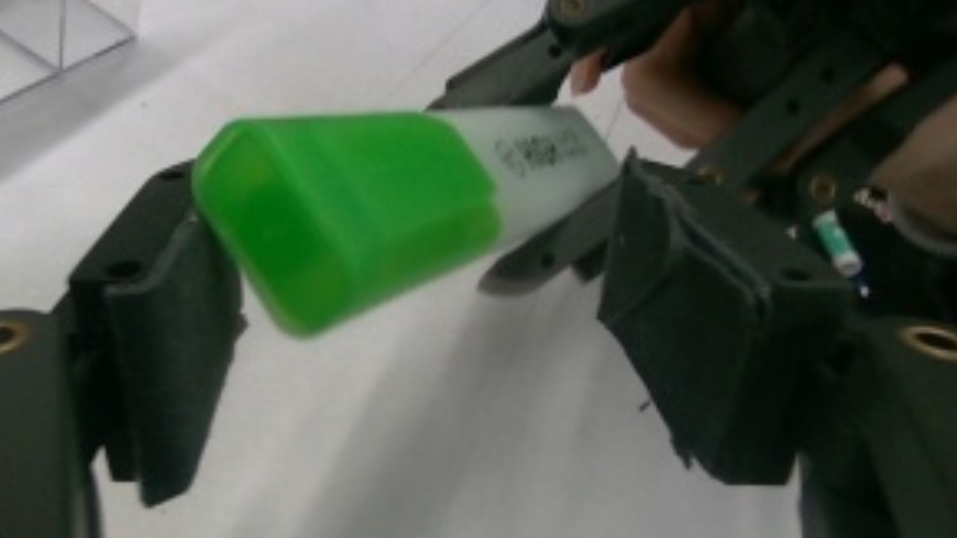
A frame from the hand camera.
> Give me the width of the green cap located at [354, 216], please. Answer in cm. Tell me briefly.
Around 2.5 cm, I'd say.
